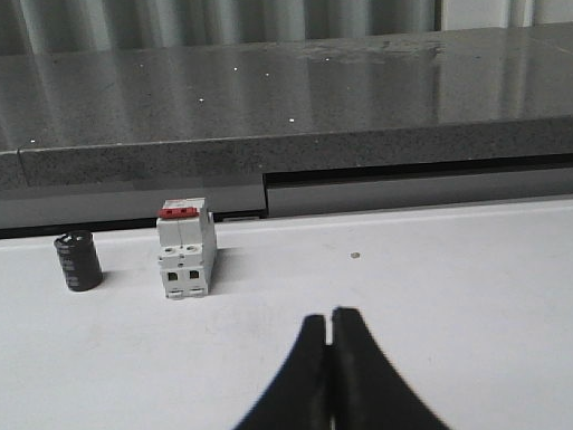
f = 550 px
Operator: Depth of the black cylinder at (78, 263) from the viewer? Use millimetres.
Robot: Its depth is about 474 mm.
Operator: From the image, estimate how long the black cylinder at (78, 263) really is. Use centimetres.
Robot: It comes to about 5.4 cm.
